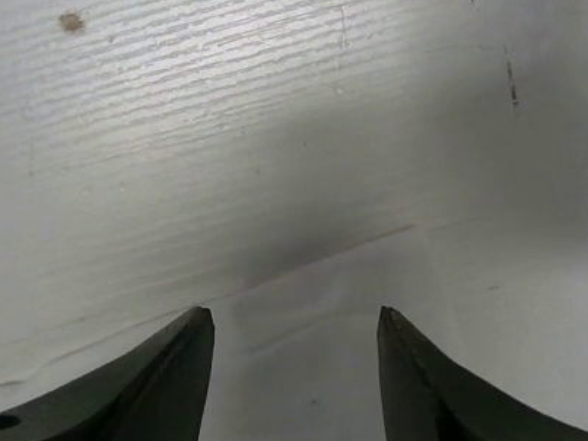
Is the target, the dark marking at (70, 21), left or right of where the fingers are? left
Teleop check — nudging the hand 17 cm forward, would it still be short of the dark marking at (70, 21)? No.
